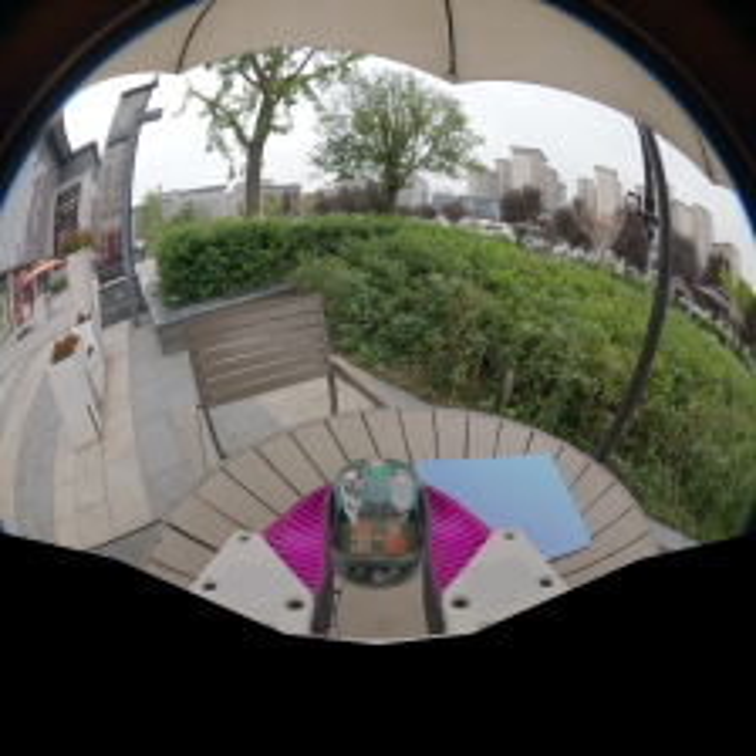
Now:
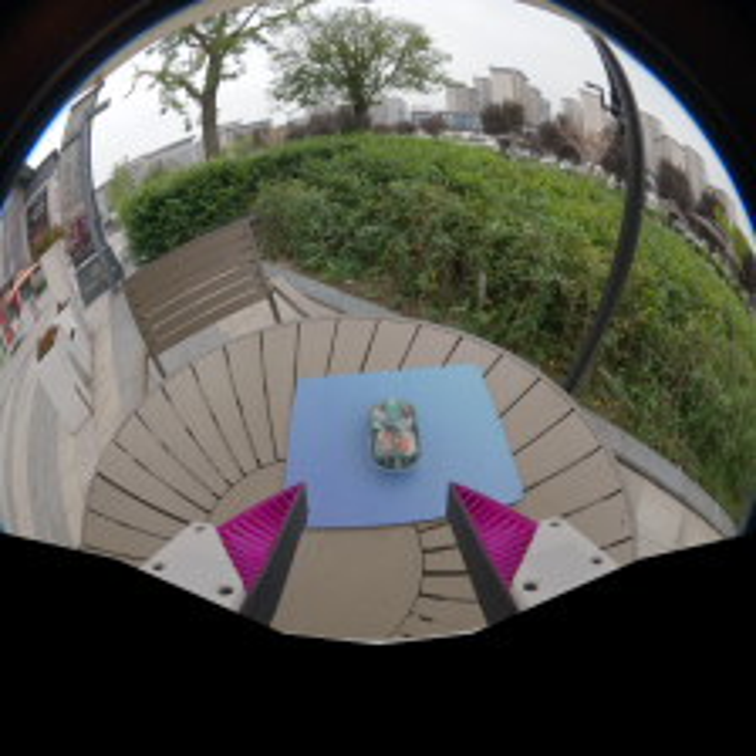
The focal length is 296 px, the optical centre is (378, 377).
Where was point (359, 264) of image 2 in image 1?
[391, 352]
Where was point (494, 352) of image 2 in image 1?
[556, 444]
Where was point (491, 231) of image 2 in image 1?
[522, 331]
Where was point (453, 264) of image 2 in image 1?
[484, 361]
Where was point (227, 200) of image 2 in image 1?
[264, 263]
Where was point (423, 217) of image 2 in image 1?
[459, 313]
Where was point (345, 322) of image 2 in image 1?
[439, 413]
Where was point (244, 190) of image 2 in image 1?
[281, 257]
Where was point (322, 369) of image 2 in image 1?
[431, 453]
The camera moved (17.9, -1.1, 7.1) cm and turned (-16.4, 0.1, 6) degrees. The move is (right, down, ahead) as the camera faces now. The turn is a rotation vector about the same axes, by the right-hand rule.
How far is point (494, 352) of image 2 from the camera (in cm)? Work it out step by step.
Match in image 1: (556, 444)
Lens distortion: too large to triangulate
Depth by eye ≈ 44.5 cm
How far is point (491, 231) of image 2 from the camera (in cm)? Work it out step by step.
Match in image 1: (522, 331)
Lens distortion: too large to triangulate
Depth by eye ≈ 132.4 cm
